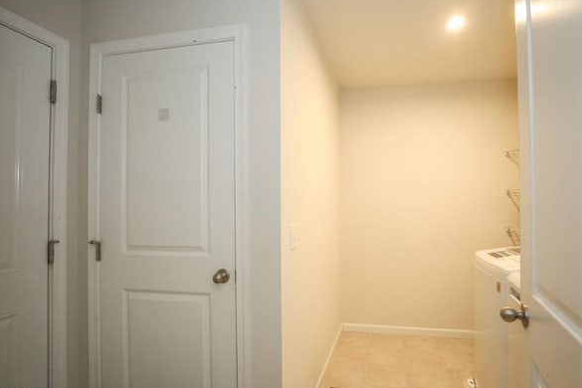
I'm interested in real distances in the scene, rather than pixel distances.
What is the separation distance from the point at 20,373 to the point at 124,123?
1235 millimetres

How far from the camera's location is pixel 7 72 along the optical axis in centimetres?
142

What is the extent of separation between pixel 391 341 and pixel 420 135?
6.63 feet

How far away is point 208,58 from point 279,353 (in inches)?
56.0

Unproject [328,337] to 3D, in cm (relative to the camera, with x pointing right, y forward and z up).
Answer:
(32, 260, -120)

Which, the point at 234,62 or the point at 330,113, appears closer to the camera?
the point at 234,62

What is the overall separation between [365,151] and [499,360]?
6.93 ft

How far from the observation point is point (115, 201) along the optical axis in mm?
1650

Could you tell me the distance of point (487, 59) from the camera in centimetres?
251

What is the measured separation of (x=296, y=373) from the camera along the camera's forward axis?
1664 mm

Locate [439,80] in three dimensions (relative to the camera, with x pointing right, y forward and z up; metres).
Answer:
(1.43, 2.97, 1.10)

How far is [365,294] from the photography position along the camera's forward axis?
319 centimetres

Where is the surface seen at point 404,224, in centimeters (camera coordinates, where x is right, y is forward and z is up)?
(115, 312, -31)

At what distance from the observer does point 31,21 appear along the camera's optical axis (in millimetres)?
1500

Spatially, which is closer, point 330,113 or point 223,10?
point 223,10

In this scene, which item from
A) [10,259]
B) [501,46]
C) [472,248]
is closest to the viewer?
[10,259]

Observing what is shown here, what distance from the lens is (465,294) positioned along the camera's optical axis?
298 centimetres

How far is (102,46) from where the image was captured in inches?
65.8

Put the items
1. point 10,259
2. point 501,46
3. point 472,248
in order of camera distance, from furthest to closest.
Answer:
1. point 472,248
2. point 501,46
3. point 10,259

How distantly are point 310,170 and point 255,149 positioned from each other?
2.17ft

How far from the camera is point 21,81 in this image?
58.0 inches

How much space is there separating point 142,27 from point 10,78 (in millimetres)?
624

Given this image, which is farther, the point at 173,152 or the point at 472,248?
the point at 472,248
